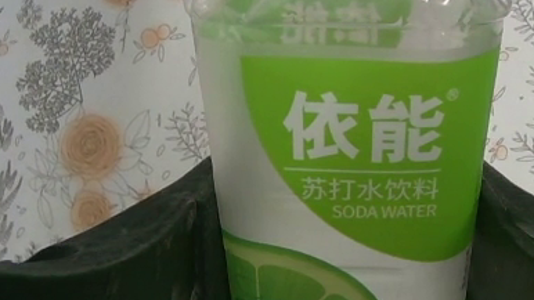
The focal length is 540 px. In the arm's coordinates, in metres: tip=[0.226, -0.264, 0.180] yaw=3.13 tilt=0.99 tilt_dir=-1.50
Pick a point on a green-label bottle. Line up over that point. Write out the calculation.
Green-label bottle: at (350, 98)
Where the gripper would land: (349, 152)
Gap right in the image: about 0.009 m
Gap up in the image: about 0.009 m
Image right, in the arm's axes = (cos(yaw), sin(yaw)) = (cos(3.13), sin(3.13)) = (-1.000, 0.012)
Image up, in the arm's axes = (-sin(yaw), cos(yaw)) = (-0.012, -1.000)
Move = gap right * image right + gap up * image up = 0.009 * (-1.000, 0.012) + 0.009 * (-0.012, -1.000) = (-0.009, -0.009) m
Target = tip + move = (0.226, -0.264) + (-0.009, -0.009) = (0.217, -0.273) m
Length of the move = sqrt((-0.009)^2 + (-0.009)^2) = 0.013 m
Lined up before moving (within 0.02 m)? 0.013 < 0.02, so yes
